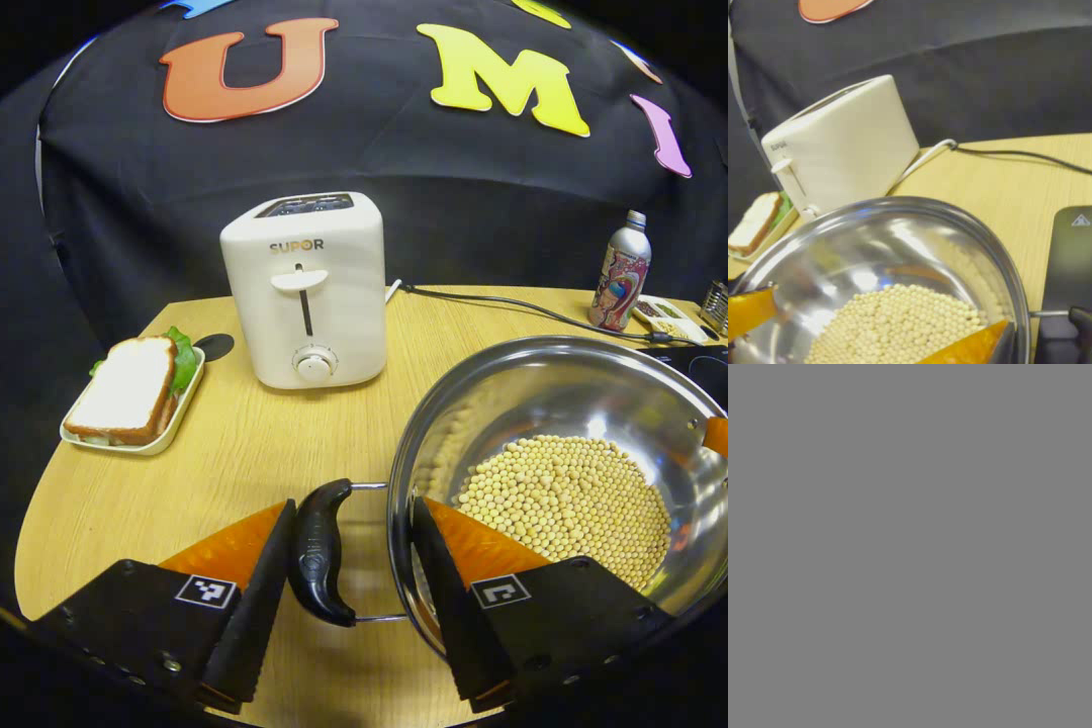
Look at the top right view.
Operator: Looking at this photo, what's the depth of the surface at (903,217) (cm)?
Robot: It's about 25.4 centimeters away.
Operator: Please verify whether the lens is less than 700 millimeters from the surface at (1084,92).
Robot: Yes.
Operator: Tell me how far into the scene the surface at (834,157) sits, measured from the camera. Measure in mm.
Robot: That's 366 millimeters.
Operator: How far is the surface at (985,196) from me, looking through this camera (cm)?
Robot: Maybe 36.7 centimeters.
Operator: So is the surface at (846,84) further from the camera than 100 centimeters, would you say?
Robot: No.
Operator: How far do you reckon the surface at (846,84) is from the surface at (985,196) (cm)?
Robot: 42.3 centimeters
